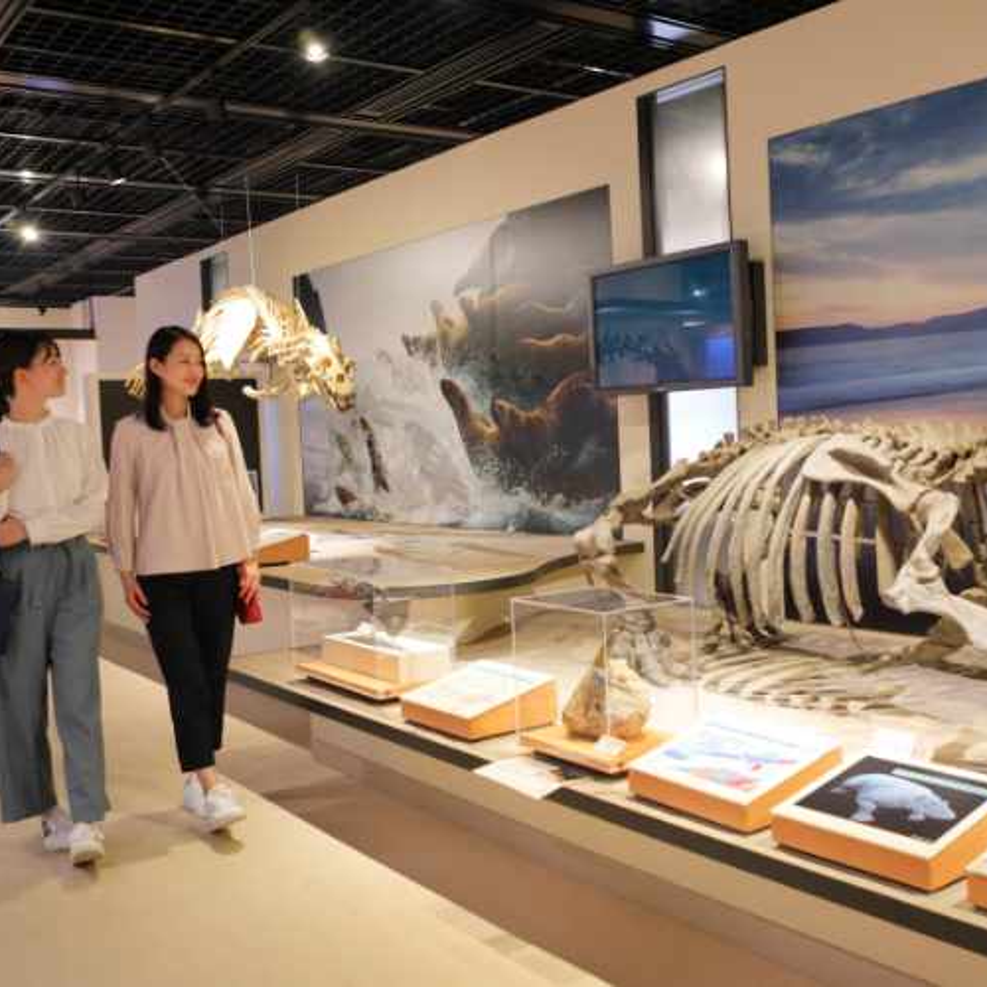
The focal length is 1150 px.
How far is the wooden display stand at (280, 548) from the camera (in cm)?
750.4
